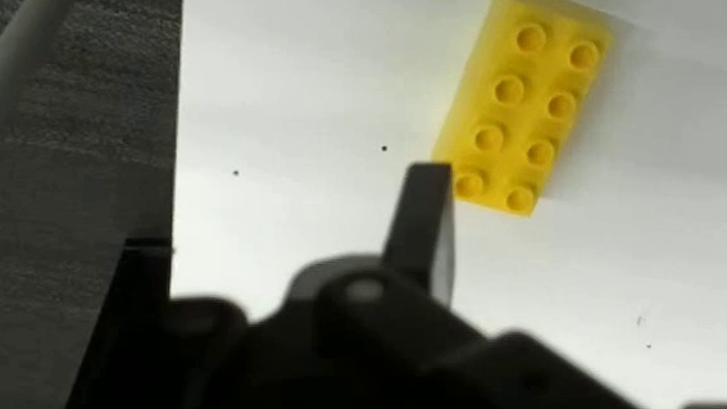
Operator: Estimate the distance that separates the yellow brick near (523, 103) and the surface at (687, 83). I need it in millimetres.
Robot: 60 mm
Operator: What's the z-distance of the yellow brick near (523, 103) from the camera in millimetres?
Robot: 265 mm
Operator: please estimate depth for the surface at (712, 87)
I need it in millimetres.
Robot: 284 mm
Operator: What's the camera's distance to the surface at (616, 240) in millimetres?
Robot: 315 mm
Operator: In this picture, how far from the camera is the surface at (307, 232) in millimetres?
Robot: 312 mm
